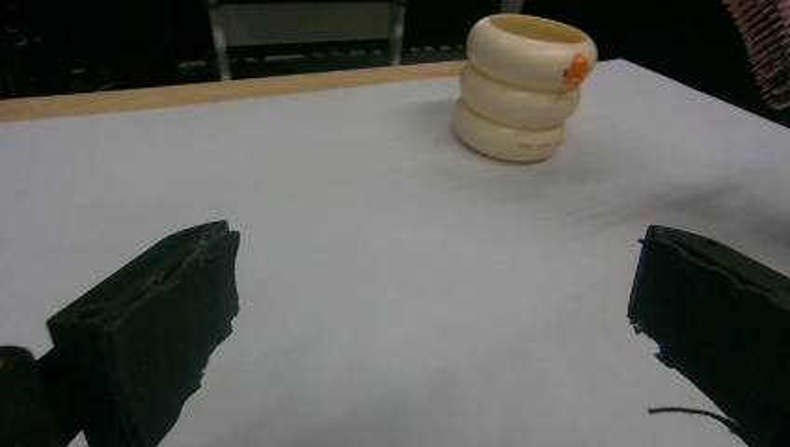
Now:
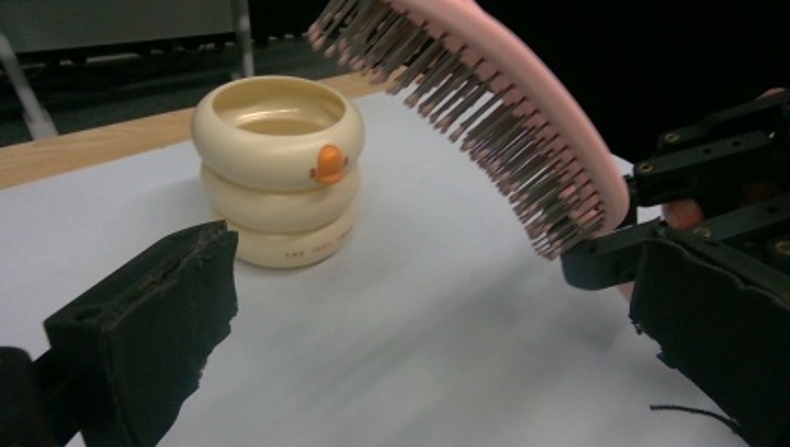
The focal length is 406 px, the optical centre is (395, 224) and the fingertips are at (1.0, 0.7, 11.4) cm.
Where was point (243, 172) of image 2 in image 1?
[508, 67]
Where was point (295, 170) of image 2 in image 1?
[551, 68]
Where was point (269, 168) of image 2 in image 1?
[532, 64]
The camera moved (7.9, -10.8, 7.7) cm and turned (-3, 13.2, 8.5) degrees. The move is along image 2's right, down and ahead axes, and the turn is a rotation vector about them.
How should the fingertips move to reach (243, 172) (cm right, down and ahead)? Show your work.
In image 1: (508, 67)
Lens distortion: small
Corrected for the turn = (508, 67) rotated by (3, -13.2, -8.5) degrees = (388, 39)
Disparity in x = 388 - 243 = 145 px
Pixels from centre = 388 - 395 = -7 px
Depth = (focal length × move right - pixels from centre × move ahead) / disparity = (406 × 7.9 - (-7) × 7.7) / 145 = (3207.4 - (-53.9)) / 145 = 3261.3 / 145 = 22.5 cm
Right of the camera = (x - centre x) × depth / focal length = (243 - 395) × 22.5 / 406 = -8.4 cm
Down from the camera = (y - centre y) × depth / focal length = (172 - 224) × 22.5 / 406 = -2.9 cm
From the fingertips = (right, down, depth) - fingertips = (-8.4, -2.9, 22.5) - (1.0, 0.7, 11.4) = (-9.4, -3.6, 11.1) cm
If I closed now, would that point be between the fingertips? no
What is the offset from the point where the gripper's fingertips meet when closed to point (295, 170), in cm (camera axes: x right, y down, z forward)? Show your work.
In image 1: (551, 68)
Lens distortion: small
Corrected for the turn = (551, 68) rotated by (3, -13.2, -8.5) degrees = (428, 38)
Disparity in x = 428 - 295 = 133 px
Pixels from centre = 428 - 395 = 33 px
Depth = (focal length × move right - pixels from centre × move ahead) / disparity = (406 × 7.9 - 33 × 7.7) / 133 = (3207.4 - 254.1) / 133 = 2953.3 / 133 = 22.2 cm
Right of the camera = (x - centre x) × depth / focal length = (295 - 395) × 22.2 / 406 = -5.5 cm
Down from the camera = (y - centre y) × depth / focal length = (170 - 224) × 22.2 / 406 = -3.0 cm
From the fingertips = (right, down, depth) - fingertips = (-5.5, -3.0, 22.2) - (1.0, 0.7, 11.4) = (-6.5, -3.7, 10.8) cm
If I closed now, would that point be between the fingertips? no
